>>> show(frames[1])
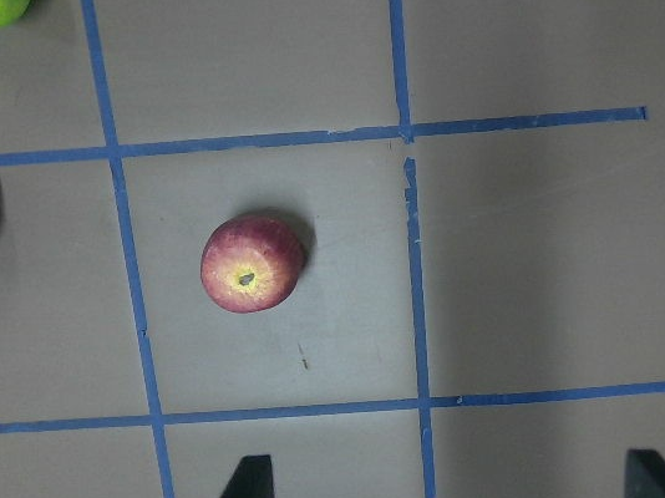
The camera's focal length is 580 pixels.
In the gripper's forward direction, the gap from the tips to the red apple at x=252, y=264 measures 26.5 cm.
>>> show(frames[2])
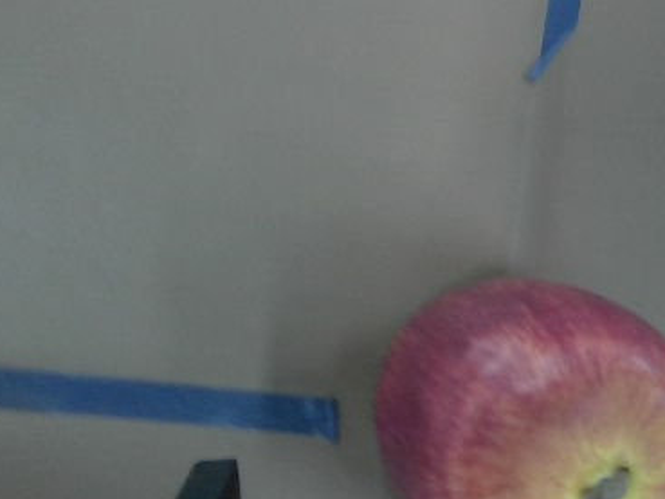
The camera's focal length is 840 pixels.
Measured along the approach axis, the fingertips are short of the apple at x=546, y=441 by 1.1 cm.
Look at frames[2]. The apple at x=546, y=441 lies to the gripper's right.
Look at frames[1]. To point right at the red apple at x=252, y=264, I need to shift 12.3 cm left and 2.2 cm up.
